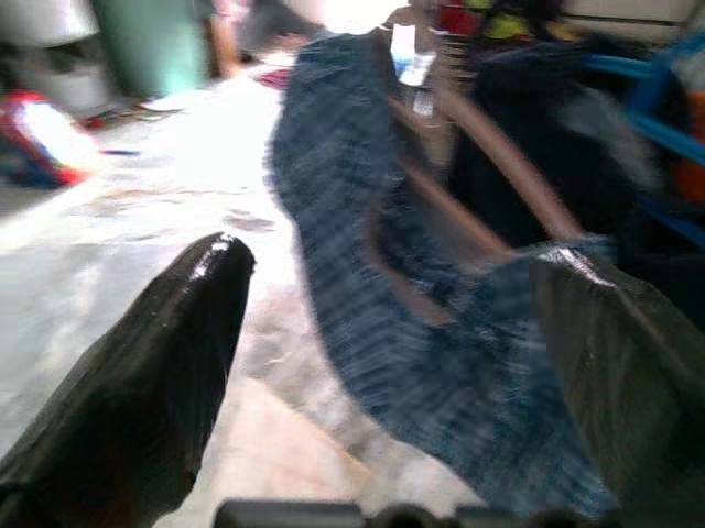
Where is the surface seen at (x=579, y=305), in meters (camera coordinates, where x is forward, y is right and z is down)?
(0.081, 0.041, 0.009)

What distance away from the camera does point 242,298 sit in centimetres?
9.4

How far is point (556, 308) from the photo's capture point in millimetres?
89

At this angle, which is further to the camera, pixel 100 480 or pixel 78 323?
pixel 78 323

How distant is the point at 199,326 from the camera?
0.072 meters

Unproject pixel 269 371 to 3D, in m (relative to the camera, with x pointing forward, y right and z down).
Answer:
(0.946, -0.185, 0.241)

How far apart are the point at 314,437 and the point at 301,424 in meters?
0.038

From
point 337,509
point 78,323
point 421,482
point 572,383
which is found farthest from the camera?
point 78,323

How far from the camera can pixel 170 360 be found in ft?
0.208

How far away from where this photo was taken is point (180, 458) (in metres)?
0.067

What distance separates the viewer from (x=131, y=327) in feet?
0.212

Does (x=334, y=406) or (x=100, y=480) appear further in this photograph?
(x=334, y=406)

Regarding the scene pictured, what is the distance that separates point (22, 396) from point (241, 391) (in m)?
0.447

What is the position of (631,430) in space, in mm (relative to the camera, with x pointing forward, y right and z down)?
(68, 42, 27)

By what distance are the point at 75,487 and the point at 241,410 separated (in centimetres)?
89.5

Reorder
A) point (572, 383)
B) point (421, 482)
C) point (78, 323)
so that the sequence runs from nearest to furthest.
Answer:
point (572, 383), point (421, 482), point (78, 323)

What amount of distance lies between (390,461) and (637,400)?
2.717 ft

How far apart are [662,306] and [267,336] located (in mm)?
988

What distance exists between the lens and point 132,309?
7.0cm

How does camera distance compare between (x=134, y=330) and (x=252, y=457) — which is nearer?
(x=134, y=330)

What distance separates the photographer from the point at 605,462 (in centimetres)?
7.5

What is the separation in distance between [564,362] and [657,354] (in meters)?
0.025

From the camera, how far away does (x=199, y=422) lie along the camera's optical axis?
2.83 inches
